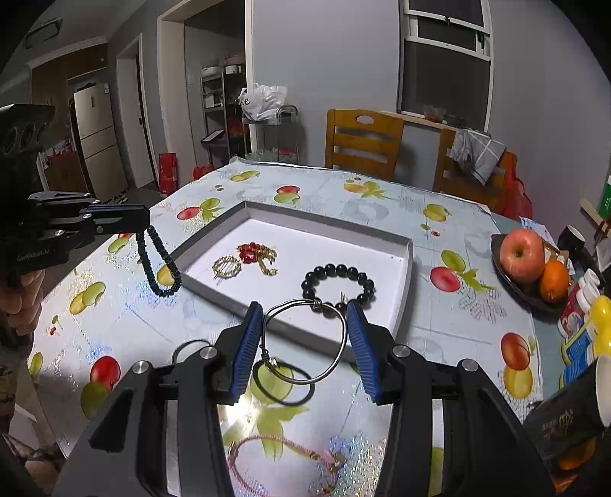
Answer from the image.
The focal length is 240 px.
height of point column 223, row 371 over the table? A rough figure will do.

14 centimeters.

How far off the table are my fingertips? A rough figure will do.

11 centimeters.

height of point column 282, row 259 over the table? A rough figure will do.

0 centimeters.

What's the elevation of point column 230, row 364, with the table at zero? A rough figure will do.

14 centimeters.

